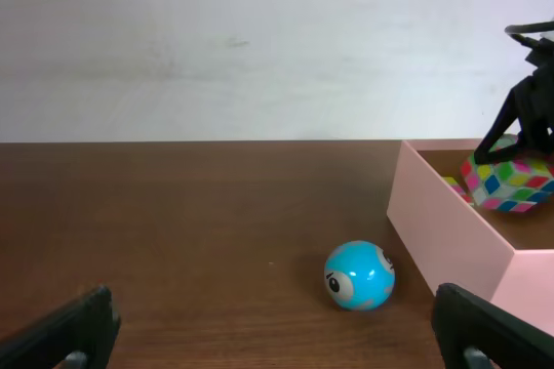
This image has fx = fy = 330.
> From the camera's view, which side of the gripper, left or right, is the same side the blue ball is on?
Right
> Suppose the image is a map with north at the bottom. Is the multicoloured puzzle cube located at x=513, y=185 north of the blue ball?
No
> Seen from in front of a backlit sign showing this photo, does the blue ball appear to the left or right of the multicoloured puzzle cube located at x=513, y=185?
Left
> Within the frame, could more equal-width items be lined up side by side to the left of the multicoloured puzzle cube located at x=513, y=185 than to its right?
Yes
